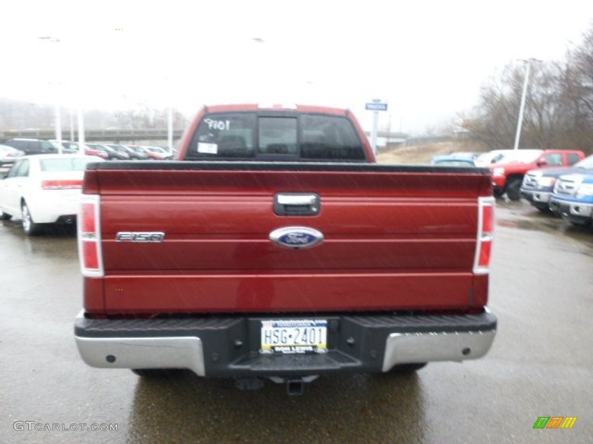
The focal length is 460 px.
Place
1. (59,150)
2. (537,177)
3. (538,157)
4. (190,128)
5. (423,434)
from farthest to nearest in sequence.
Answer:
(59,150) → (538,157) → (537,177) → (190,128) → (423,434)

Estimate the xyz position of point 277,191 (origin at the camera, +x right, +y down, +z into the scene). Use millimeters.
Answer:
(-102, -161, 2447)

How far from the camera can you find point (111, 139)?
7856 cm

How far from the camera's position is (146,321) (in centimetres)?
248

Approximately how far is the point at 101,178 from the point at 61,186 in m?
6.72

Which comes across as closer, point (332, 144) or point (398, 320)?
point (398, 320)

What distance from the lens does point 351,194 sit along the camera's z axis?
2.49 meters

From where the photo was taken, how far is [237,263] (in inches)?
96.4

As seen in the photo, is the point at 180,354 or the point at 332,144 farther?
the point at 332,144

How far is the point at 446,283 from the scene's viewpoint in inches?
103

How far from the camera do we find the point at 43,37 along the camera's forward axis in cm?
1705

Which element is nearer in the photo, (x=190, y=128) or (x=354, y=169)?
(x=354, y=169)

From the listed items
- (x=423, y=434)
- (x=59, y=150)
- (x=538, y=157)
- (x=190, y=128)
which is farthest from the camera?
(x=59, y=150)

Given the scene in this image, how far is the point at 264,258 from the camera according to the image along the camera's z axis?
8.05 feet

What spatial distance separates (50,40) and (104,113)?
13.7 meters

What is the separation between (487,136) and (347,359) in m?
42.6

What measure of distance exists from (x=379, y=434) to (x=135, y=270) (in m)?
1.80

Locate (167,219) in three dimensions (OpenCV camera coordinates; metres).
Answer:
(-0.66, -0.01, 2.37)

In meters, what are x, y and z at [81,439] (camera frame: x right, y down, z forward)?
(-1.29, 1.31, 2.79)

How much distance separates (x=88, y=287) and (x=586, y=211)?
1024cm

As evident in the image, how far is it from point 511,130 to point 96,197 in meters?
42.3

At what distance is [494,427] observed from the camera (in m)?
2.98

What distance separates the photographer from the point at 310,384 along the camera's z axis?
3449 millimetres
